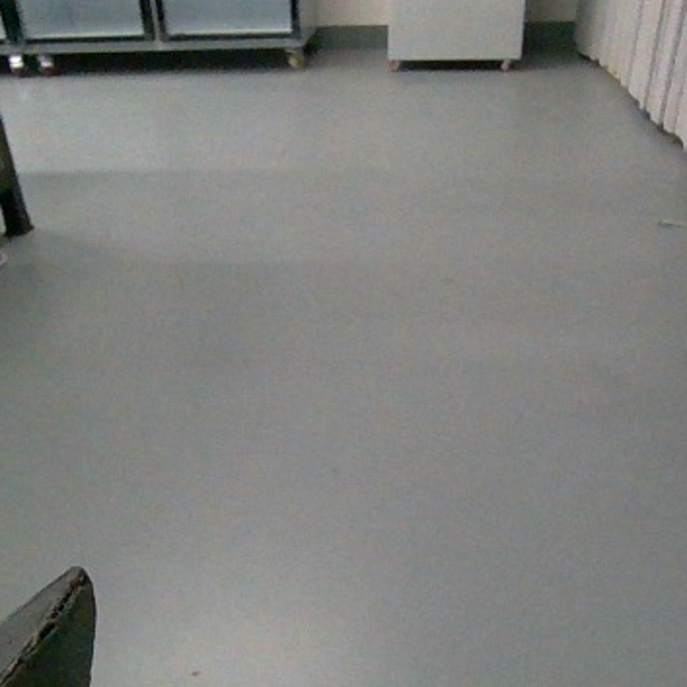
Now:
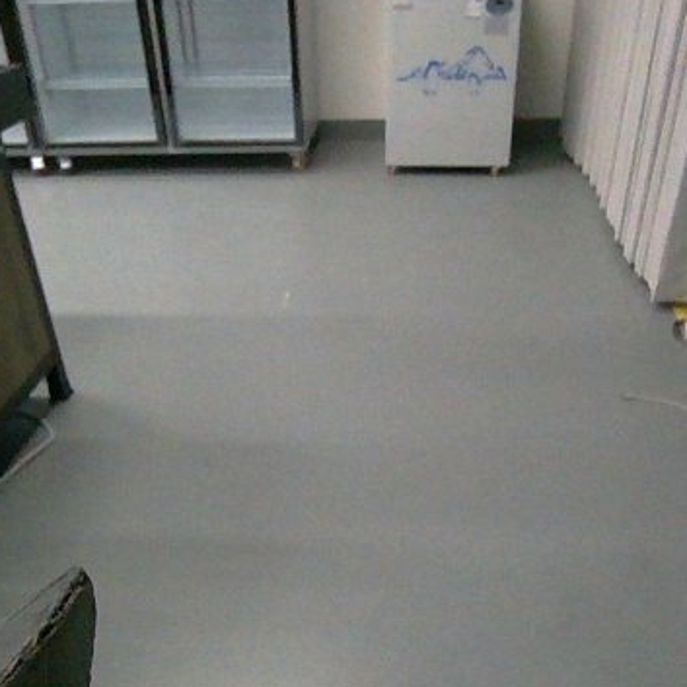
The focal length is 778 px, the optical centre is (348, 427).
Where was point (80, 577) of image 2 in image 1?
on the gripper
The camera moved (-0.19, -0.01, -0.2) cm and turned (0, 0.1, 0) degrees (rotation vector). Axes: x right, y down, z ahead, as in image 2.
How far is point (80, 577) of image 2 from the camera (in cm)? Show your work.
In image 1: it moves with the camera, so can't triangulate
Depth: about 9.9 cm
